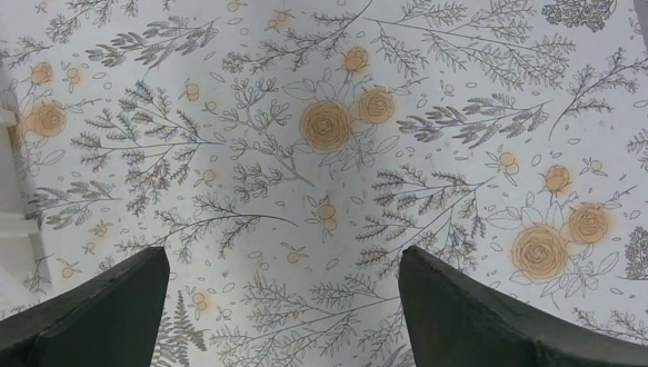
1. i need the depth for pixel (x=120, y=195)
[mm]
approximately 365 mm
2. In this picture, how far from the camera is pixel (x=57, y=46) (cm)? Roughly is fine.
approximately 38 cm
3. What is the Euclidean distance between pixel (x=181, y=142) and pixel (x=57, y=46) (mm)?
approximately 134 mm
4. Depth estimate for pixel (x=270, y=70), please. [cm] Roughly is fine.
approximately 38 cm
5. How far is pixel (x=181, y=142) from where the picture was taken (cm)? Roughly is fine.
approximately 37 cm
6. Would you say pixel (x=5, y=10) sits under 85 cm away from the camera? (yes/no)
yes
